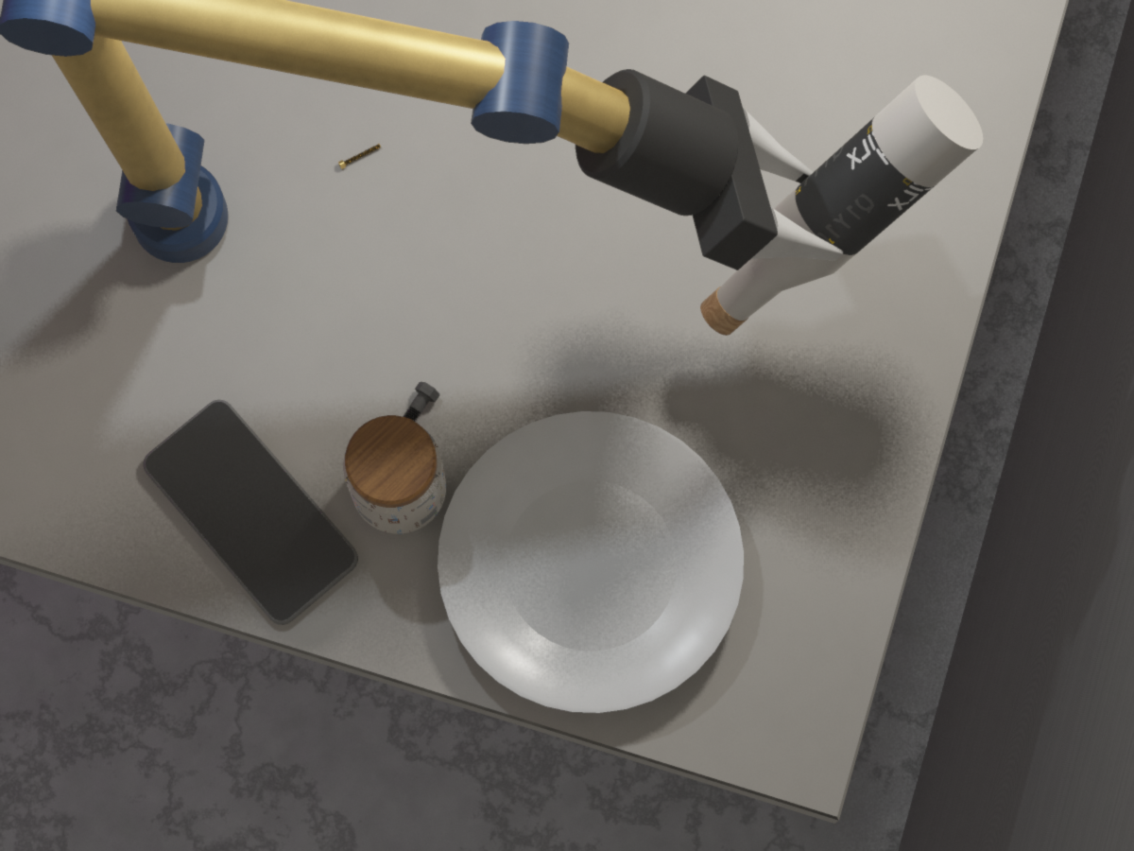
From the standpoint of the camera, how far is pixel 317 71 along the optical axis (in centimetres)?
142.0

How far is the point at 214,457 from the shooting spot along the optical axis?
171.7 cm

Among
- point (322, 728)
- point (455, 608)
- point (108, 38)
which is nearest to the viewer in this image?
point (108, 38)

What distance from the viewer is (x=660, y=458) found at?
170.9 cm

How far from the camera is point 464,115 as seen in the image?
1.788 m

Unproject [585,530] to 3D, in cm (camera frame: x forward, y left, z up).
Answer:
(170.9, -1.3, -7.4)

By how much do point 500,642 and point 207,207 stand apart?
376mm

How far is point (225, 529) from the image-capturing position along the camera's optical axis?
170.4cm

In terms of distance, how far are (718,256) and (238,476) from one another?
40.2 cm

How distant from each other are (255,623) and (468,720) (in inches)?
33.71

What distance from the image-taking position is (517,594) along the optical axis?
5.571 ft

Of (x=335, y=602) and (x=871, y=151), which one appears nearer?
(x=871, y=151)

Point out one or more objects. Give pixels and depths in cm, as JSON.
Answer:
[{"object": "bolt", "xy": [421, 400], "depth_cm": 172.3}]

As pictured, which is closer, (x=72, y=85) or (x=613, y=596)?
(x=72, y=85)

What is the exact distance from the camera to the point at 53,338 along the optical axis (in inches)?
68.73

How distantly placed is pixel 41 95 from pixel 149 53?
8.6 centimetres

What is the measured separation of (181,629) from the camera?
2.550 metres

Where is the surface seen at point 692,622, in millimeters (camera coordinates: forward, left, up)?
(1685, -87, -137)
